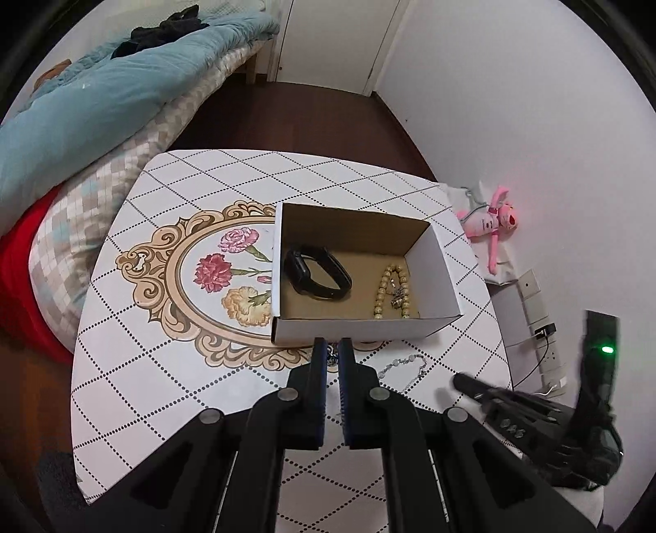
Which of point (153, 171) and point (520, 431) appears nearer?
point (520, 431)

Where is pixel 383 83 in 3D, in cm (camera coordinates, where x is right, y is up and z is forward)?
(43.8, 161.9, 158.7)

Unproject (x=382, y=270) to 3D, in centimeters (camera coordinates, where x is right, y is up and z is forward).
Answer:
(6.3, 0.9, 30.3)

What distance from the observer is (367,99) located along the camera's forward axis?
175.0 centimetres

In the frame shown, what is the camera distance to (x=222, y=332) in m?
0.221

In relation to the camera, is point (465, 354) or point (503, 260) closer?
point (465, 354)

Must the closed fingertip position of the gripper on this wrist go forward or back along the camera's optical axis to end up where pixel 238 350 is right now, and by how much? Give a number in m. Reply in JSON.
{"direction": "forward", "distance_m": 0.087}

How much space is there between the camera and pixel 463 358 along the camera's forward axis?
0.887 ft

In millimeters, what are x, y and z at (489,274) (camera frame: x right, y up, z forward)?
(526, 13, 717)

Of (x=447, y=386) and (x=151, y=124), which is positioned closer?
(x=447, y=386)

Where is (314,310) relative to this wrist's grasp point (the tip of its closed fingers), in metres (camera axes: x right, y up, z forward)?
(-0.017, 0.002, 0.125)

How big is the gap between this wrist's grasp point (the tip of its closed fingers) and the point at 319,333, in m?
0.081

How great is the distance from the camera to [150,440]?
0.148 m

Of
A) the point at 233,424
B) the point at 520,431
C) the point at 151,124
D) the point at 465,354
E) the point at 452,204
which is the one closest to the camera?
the point at 233,424

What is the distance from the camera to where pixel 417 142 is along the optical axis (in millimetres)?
1270

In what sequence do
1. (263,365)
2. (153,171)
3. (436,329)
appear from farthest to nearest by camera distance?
(153,171)
(436,329)
(263,365)

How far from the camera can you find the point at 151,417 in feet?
0.524

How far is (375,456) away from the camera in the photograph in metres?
0.195

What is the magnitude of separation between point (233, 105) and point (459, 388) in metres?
1.743

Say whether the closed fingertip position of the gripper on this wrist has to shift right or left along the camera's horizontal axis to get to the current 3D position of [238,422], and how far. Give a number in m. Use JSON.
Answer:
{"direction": "left", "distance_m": 0.027}

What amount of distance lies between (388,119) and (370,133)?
1.247ft

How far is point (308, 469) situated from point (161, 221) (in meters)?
0.322

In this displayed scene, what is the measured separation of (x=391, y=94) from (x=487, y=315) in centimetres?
188.6

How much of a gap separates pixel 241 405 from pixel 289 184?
28.9 cm

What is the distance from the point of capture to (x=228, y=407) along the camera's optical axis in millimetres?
189

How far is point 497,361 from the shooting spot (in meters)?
0.279

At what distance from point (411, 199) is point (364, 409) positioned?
1.280ft
